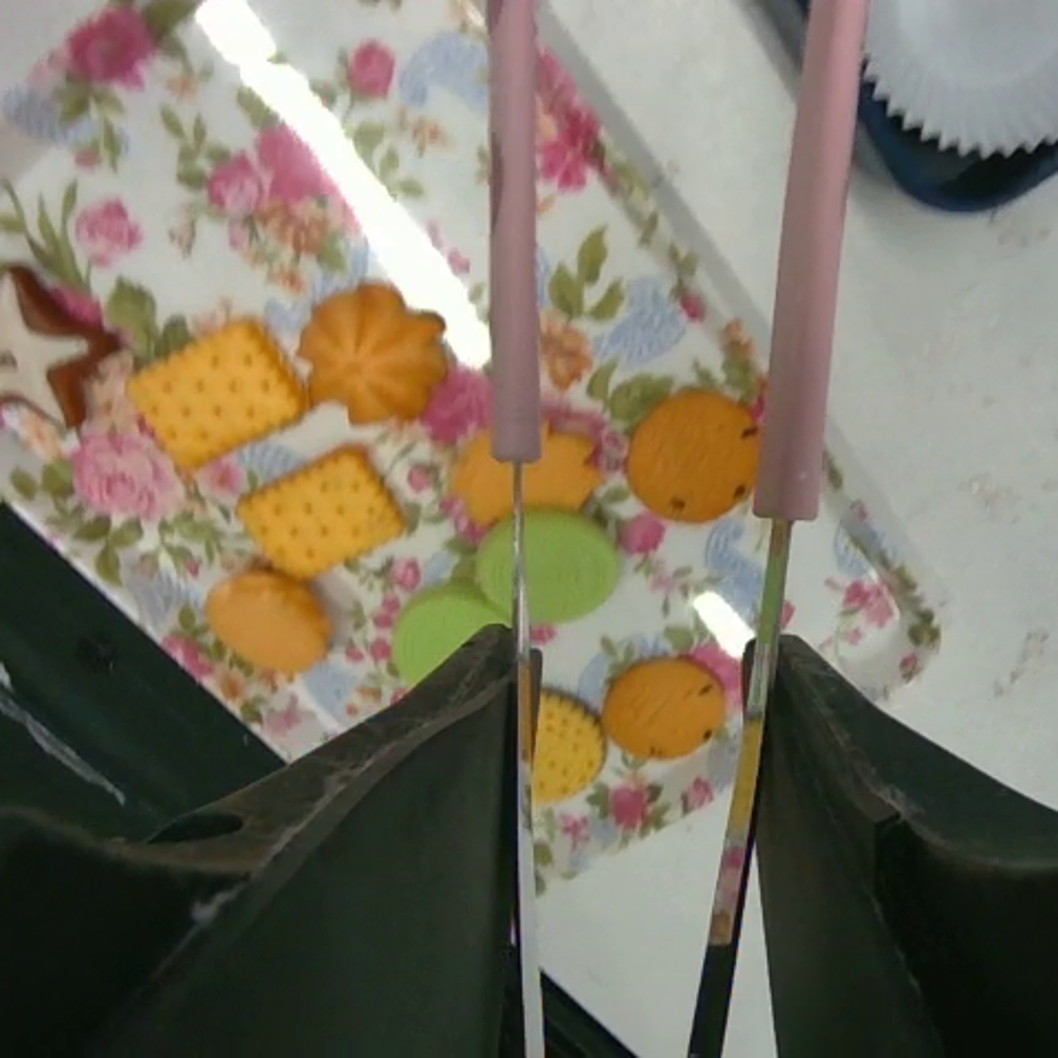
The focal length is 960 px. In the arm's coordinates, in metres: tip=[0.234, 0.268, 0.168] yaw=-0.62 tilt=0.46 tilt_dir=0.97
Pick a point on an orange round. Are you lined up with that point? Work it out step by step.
Orange round: pixel (693, 461)
Spot straight below the gripper: (649, 382)
Error right in the image ≈ 0.014 m
Error up in the image ≈ -0.023 m
Image right, in the arm's axes = (cos(yaw), sin(yaw)) = (cos(-0.62), sin(-0.62)) = (0.814, -0.581)
Image up, in the arm's axes = (-sin(yaw), cos(yaw)) = (0.581, 0.814)
Move = error right · image right + error up · image up = 0.014 · (0.814, -0.581) + (-0.023) · (0.581, 0.814) = (-0.002, -0.027) m
New position = tip + move = (0.234, 0.268) + (-0.002, -0.027) = (0.232, 0.241) m
Length of the move = √((-0.002)² + (-0.027)²) = 0.027 m
Lined up (within 0.02 m)? 0.027 ≥ 0.02, so no
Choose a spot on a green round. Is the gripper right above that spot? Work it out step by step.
Green round: pixel (446, 616)
Spot straight below the gripper: (649, 382)
Error right in the image ≈ -0.066 m
Error up in the image ≈ -0.076 m
Image right, in the arm's axes = (cos(yaw), sin(yaw)) = (cos(-0.62), sin(-0.62)) = (0.814, -0.581)
Image up, in the arm's axes = (-sin(yaw), cos(yaw)) = (0.581, 0.814)
Move = error right · image right + error up · image up = -0.066 · (0.814, -0.581) + (-0.076) · (0.581, 0.814) = (-0.098, -0.024) m
New position = tip + move = (0.234, 0.268) + (-0.098, -0.024) = (0.136, 0.244) m
Length of the move = √((-0.098)² + (-0.024)²) = 0.101 m
Lined up (within 0.02 m)? 0.101 ≥ 0.02, so no
